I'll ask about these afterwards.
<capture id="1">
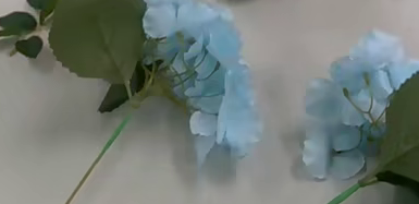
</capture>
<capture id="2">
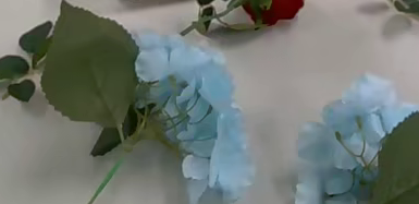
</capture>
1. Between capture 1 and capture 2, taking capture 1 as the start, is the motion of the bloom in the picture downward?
Yes.
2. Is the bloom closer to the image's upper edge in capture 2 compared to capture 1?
No.
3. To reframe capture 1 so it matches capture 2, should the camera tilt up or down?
Up.
